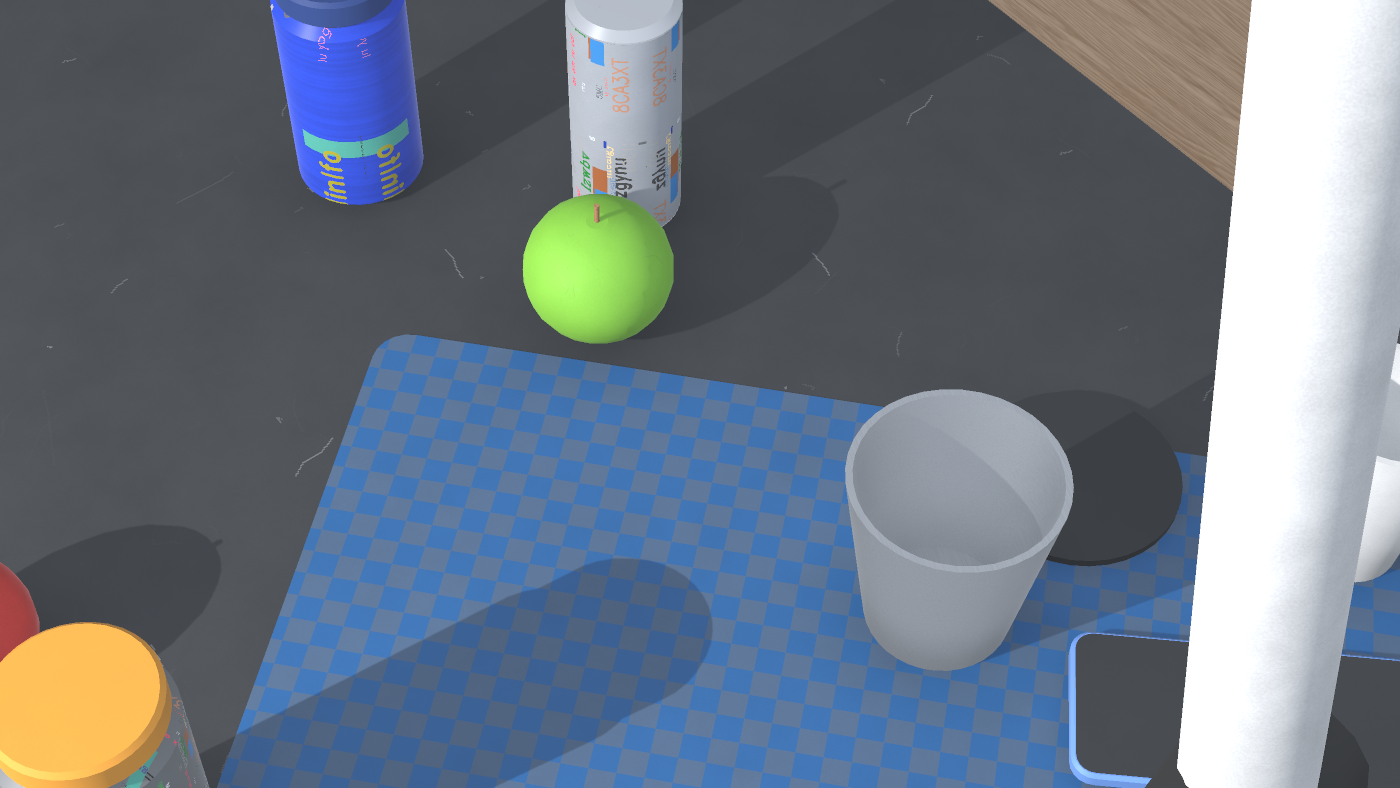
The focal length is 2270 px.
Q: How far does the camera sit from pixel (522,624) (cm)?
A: 97.0 cm
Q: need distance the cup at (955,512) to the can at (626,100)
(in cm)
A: 24.1 cm
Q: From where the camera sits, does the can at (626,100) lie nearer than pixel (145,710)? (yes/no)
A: no
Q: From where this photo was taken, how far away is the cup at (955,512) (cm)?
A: 97.7 cm
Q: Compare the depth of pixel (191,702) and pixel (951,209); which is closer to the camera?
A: pixel (191,702)
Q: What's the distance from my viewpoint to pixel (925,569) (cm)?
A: 88.1 cm
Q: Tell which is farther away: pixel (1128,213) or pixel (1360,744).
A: pixel (1128,213)
